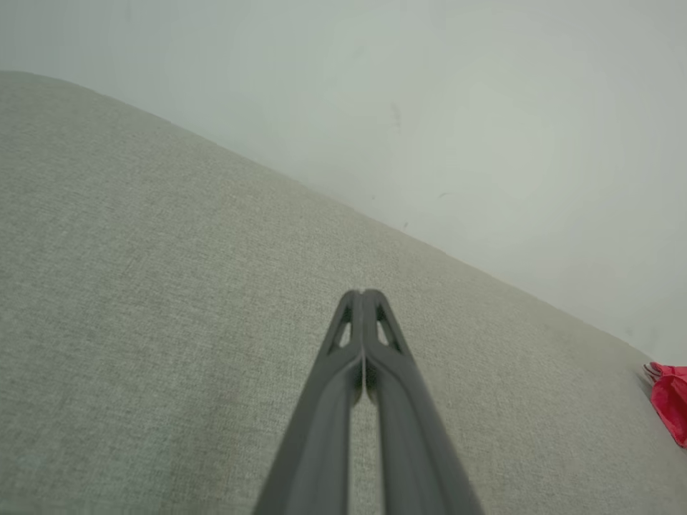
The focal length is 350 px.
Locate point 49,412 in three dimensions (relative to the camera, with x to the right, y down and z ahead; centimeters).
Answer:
(-11.3, 5.9, 12.9)

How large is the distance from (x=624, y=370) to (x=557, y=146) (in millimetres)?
415

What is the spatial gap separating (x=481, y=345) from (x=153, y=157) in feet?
1.060

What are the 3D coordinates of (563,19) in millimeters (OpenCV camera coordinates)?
(349, -379, 537)

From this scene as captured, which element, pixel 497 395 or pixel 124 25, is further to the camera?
pixel 124 25

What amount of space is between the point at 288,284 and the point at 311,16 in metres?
0.480

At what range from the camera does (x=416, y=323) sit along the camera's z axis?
0.901 ft

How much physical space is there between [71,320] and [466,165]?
647 millimetres

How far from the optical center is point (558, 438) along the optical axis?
0.248 meters

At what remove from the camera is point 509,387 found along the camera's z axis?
0.268 meters

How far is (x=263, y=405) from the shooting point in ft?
0.552

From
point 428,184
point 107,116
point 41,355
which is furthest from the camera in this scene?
point 428,184

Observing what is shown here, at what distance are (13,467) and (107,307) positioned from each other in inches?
2.92

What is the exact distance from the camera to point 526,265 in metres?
0.781

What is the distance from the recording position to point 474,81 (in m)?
0.582

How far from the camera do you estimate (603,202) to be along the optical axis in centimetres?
70.0

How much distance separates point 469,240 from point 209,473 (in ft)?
2.302

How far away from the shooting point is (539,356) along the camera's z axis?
332 mm

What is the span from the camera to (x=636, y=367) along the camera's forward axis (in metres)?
0.475

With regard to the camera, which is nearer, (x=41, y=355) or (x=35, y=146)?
(x=41, y=355)

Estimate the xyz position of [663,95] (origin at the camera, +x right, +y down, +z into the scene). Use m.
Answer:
(0.579, -0.295, 0.593)

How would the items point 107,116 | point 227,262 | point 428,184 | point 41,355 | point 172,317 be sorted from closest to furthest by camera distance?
point 41,355, point 172,317, point 227,262, point 107,116, point 428,184

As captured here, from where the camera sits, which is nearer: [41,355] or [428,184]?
[41,355]
